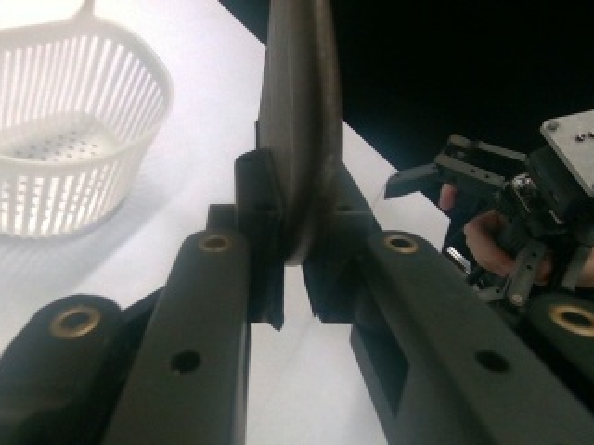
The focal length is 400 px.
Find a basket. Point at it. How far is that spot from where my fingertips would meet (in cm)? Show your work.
Where the fingertips would meet: at (275, 205), depth: about 10.8 cm
Basket: at (43, 97), depth: about 28.0 cm
Ahead = object depth - fingertip depth = 28.0 - 10.8 = 17.2 cm
Right of the fingertips: about -15.5 cm
Down from the fingertips: about -8.3 cm
Distance = sqrt(ahead^2 + right^2 + down^2) = sqrt(17.2^2 + (-15.5)^2 + (-8.3)^2) = 24.6 cm
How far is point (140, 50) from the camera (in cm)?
27.0
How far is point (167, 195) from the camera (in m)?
0.334
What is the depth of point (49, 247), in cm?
26.3
